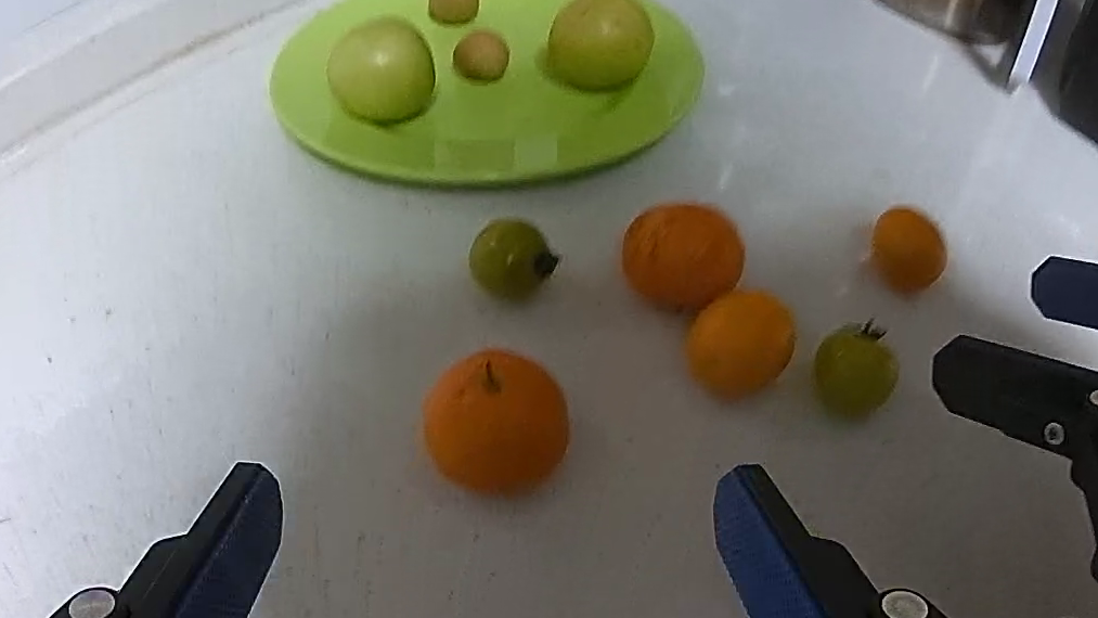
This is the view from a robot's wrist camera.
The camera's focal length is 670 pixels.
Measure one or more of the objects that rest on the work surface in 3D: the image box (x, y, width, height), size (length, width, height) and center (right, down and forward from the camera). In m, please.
- orange fruit: [423, 349, 146, 145], [0.037, 0.031, 0.036], [-0.015, 0.037, 0.185] m
- green tomato: [814, 321, 86, 99], [0.026, 0.023, 0.025], [0.101, 0.024, 0.207] m
- orange fruit: [685, 289, 112, 110], [0.035, 0.026, 0.028], [0.062, 0.015, 0.211] m
- green tomato: [469, 219, 90, 81], [0.026, 0.022, 0.024], [-0.013, -0.013, 0.234] m

